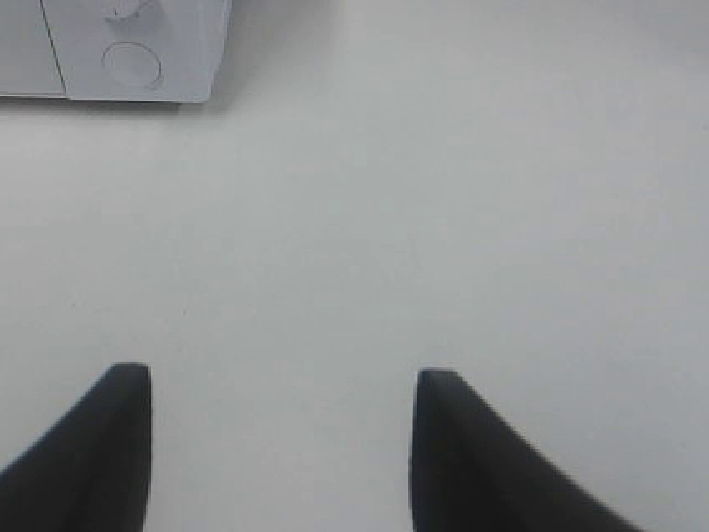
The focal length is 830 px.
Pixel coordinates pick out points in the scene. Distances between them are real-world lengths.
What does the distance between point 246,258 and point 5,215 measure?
0.484 feet

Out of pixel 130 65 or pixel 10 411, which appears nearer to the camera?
pixel 10 411

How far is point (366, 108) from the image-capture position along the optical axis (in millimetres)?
544

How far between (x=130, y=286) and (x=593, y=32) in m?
0.376

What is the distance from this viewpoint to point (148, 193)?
491mm

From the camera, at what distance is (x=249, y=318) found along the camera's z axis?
438 mm

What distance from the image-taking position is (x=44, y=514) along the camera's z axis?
0.253 feet

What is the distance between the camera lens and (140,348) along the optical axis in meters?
0.423

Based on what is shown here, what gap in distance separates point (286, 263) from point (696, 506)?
22.6 cm

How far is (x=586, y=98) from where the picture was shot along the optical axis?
0.557 metres

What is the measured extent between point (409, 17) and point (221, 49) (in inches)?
5.88

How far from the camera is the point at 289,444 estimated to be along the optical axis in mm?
395

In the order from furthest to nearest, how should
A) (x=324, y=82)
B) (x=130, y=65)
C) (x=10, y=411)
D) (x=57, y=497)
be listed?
(x=324, y=82) → (x=130, y=65) → (x=10, y=411) → (x=57, y=497)

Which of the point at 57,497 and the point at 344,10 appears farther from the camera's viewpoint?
the point at 344,10

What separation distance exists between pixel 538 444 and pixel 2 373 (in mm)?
263

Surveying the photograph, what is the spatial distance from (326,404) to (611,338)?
0.151m

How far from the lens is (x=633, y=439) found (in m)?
0.406

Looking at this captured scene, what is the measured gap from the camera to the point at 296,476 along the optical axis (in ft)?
1.264

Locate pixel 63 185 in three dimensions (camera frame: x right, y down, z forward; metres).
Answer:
(-0.177, -0.049, 0.492)

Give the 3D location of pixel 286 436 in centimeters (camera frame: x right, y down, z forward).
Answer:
(-3.2, 8.0, 39.7)

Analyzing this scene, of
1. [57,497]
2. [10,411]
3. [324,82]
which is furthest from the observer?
[324,82]

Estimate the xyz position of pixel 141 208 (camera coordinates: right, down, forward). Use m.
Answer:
(-0.126, -0.034, 0.483)

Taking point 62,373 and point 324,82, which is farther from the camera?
point 324,82
